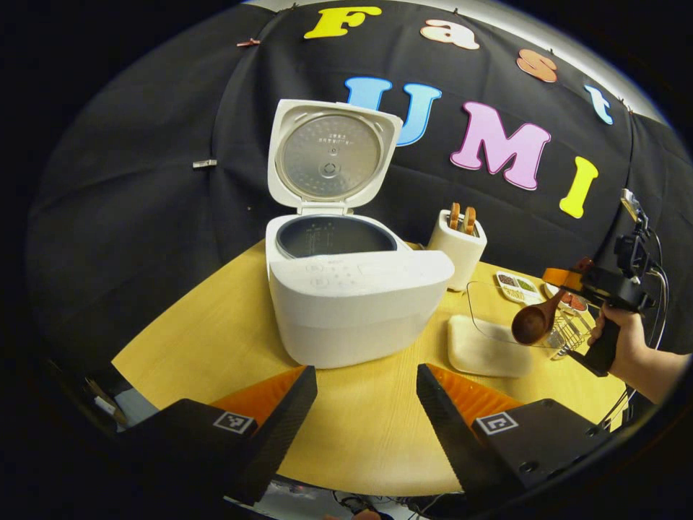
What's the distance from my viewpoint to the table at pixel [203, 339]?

32 cm

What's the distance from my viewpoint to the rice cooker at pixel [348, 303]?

22 cm

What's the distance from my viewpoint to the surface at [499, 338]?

37 cm

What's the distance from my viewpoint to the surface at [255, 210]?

87 cm

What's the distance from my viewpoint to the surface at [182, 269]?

75 cm

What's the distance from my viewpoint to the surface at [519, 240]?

69 cm

